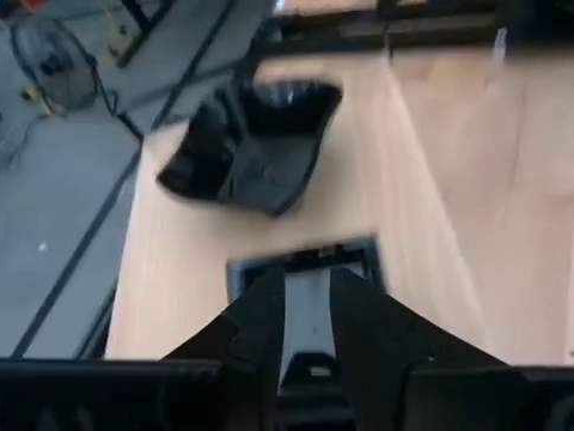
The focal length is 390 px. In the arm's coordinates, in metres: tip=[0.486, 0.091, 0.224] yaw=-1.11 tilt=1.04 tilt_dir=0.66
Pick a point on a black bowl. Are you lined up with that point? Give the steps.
Black bowl: pixel (243, 162)
Spot straight below the gripper: (387, 424)
Gap right in the picture ≈ -0.052 m
Gap up in the picture ≈ 0.132 m
Picture right, in the arm's axes = (cos(yaw), sin(yaw)) = (cos(-1.11), sin(-1.11)) = (0.445, -0.896)
Picture up, in the arm's axes = (-sin(yaw), cos(yaw)) = (0.896, 0.445)
Move = gap right × picture right + gap up × picture up = -0.052 × (0.445, -0.896) + 0.132 × (0.896, 0.445) = (0.095, 0.105) m
Target = tip + move = (0.486, 0.091) + (0.095, 0.105) = (0.581, 0.196) m
Length of the move = √(0.095² + 0.105²) = 0.142 m
Lined up (within 0.02 m)? 0.142 ≥ 0.02, so no
